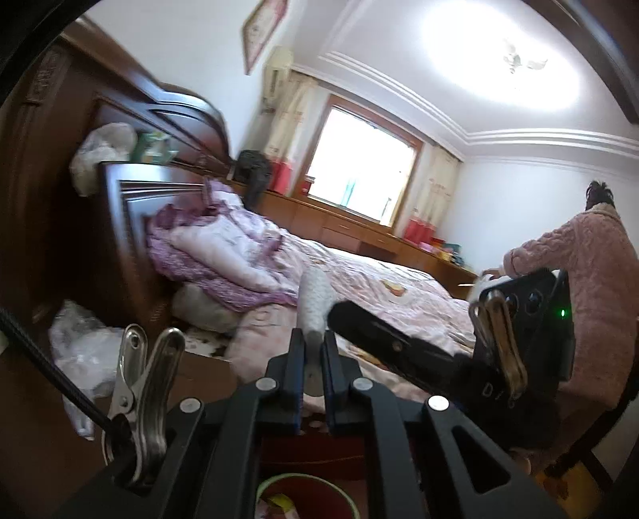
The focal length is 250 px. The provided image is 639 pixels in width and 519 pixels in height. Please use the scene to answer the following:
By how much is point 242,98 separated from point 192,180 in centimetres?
112.5

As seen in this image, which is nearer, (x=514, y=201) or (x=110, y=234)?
(x=110, y=234)

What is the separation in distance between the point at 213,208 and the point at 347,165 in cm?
269.2

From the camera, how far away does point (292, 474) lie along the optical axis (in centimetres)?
44.1

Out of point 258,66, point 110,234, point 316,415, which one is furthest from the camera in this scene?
point 258,66

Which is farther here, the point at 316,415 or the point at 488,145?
the point at 488,145

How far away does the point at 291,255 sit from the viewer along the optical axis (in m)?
1.047

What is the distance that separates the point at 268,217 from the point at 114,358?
2.594 meters

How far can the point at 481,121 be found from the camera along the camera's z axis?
2.137m

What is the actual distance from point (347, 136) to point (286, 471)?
11.795 ft

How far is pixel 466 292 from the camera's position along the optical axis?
2.730 m

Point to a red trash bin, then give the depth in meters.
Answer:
[298, 479], 0.439 meters

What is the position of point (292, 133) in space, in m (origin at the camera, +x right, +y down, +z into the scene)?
(-0.191, -1.690, 2.639)

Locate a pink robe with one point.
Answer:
[579, 280]

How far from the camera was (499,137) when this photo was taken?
82.11 inches

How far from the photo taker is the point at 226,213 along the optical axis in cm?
115.9

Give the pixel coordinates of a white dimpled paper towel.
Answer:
(314, 298)

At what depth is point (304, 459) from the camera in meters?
0.527

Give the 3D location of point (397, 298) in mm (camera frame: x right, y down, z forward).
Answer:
(460, 135, 1212)

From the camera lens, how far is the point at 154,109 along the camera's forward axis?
417 millimetres
